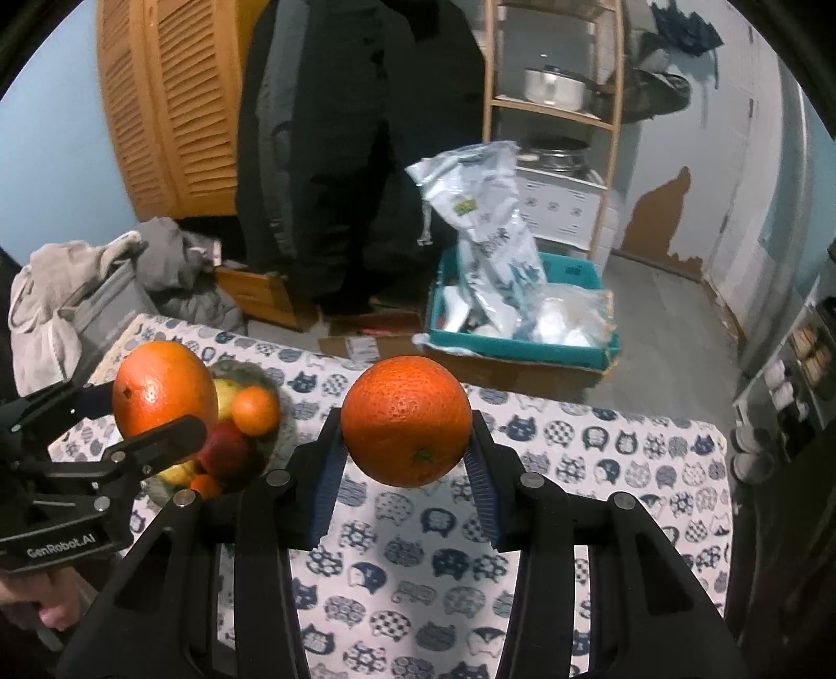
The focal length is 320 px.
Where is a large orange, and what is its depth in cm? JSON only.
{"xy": [407, 416], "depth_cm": 9.0}
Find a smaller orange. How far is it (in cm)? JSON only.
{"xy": [256, 413], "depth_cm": 34.4}
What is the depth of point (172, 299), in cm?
80.4
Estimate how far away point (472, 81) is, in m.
0.548
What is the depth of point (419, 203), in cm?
55.4
